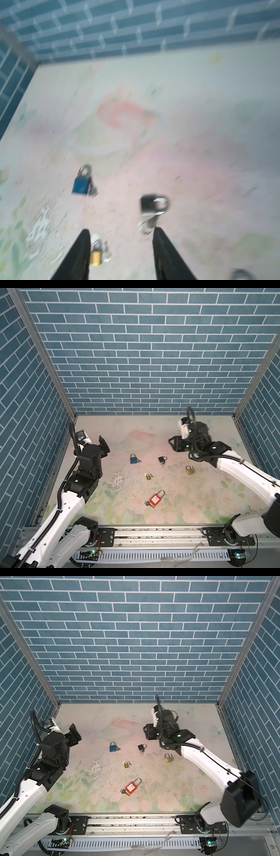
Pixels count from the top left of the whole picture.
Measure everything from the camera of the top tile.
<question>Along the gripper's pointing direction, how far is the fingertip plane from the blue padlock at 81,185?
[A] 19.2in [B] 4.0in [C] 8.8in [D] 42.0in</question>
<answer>C</answer>
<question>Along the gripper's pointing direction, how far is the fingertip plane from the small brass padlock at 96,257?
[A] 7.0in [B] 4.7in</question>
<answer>B</answer>
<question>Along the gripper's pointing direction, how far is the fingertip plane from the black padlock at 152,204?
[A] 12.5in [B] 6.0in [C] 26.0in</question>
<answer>B</answer>
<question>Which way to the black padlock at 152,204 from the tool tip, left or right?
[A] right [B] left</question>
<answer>A</answer>
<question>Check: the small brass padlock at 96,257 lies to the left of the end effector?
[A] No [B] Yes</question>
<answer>B</answer>
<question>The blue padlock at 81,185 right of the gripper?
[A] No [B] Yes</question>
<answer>A</answer>
